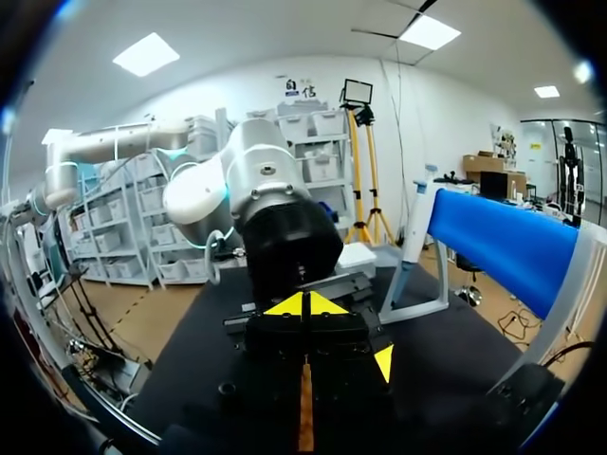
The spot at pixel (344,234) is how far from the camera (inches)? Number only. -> 92.5
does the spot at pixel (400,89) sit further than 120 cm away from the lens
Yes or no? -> yes
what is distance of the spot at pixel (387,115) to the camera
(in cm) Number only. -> 217.0
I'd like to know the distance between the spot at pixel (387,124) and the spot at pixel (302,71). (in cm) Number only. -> 127.1
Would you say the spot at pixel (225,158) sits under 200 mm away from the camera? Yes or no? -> no
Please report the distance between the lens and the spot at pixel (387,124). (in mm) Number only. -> 2199
